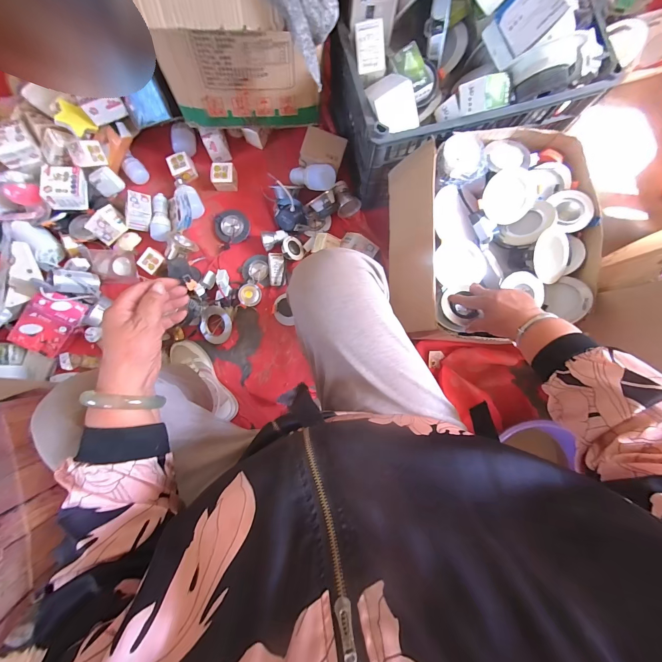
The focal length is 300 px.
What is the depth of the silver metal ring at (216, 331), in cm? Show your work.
Edge pixels: (215, 305), (215, 344)
Physical span: about 10.2 cm
Span in pixels = 344 - 305 = 39 px
Distance from the camera = focal length * physical span / span in pixels = 300 * 10.2 / 39 = 78.5 cm
